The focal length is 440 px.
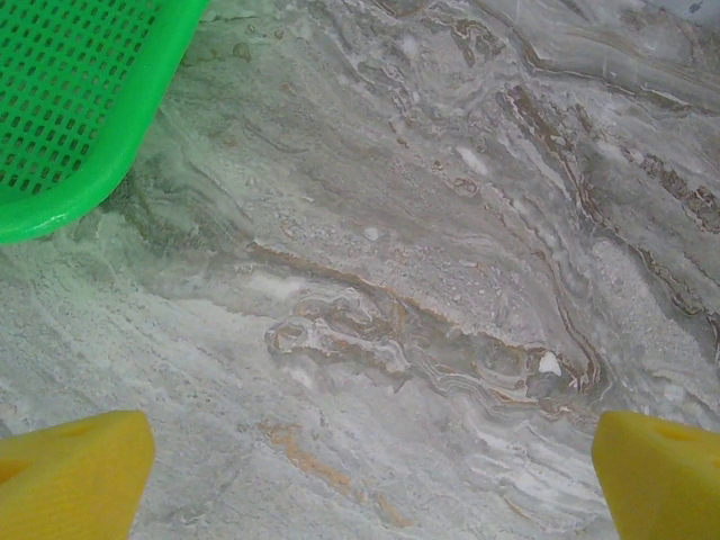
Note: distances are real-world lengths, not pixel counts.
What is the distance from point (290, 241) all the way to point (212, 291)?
2.50 inches

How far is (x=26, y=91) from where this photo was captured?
27.3 cm

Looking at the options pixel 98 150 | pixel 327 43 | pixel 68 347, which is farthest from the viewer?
pixel 327 43

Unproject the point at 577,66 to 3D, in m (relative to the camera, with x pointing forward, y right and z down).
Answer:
(0.429, 0.208, -0.200)

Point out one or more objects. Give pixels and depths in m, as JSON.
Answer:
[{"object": "green basket", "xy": [68, 101], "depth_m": 0.281}, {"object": "table", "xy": [450, 224], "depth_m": 0.353}]

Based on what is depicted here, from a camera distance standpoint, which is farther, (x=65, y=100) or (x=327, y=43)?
(x=327, y=43)

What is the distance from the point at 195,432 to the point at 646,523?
255 mm

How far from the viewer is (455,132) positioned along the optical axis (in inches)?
14.62

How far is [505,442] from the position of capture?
0.331 meters

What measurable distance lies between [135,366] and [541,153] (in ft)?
1.193

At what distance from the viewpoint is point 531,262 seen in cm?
36.9

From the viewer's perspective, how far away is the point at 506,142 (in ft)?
1.264

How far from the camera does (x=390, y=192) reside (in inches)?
13.49

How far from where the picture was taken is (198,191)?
0.984 ft

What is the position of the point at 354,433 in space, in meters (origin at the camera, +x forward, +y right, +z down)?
(0.300, -0.007, 0.111)

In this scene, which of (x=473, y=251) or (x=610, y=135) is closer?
(x=473, y=251)

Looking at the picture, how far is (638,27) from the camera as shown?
0.466 meters

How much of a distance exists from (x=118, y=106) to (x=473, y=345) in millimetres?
274
